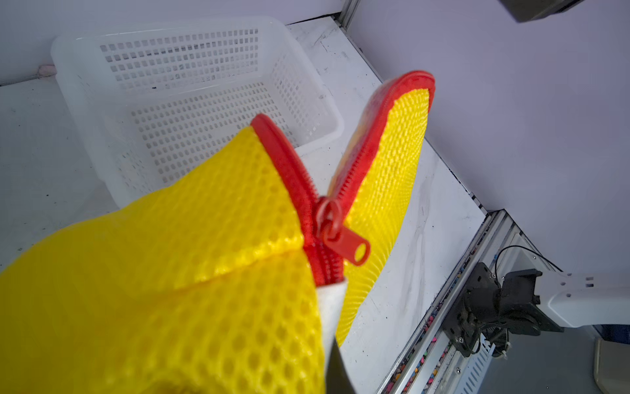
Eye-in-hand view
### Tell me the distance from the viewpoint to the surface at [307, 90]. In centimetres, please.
Roughly 42.4cm

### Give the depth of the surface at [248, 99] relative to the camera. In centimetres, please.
Roughly 46.9cm

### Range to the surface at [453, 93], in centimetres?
Roughly 58.9cm

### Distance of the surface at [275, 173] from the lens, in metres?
Roughly 0.063m

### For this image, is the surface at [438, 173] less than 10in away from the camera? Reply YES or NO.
NO

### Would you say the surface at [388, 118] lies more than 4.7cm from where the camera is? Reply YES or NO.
YES

